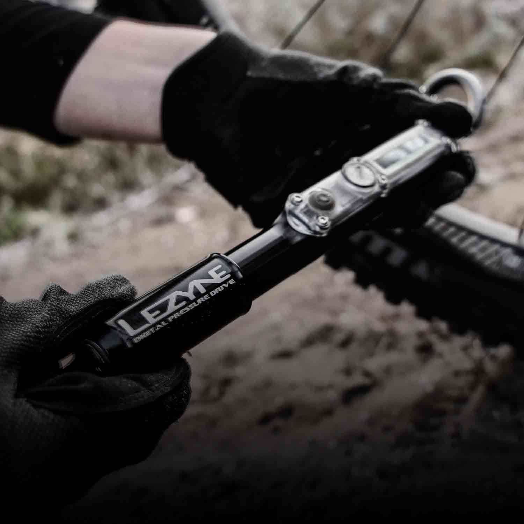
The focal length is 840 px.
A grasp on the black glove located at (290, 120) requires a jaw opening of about 0.097 m.
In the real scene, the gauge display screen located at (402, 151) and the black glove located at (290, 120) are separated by 0.070 m, point to point.
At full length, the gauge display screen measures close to 0.029 m.
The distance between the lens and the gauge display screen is 0.433 m.
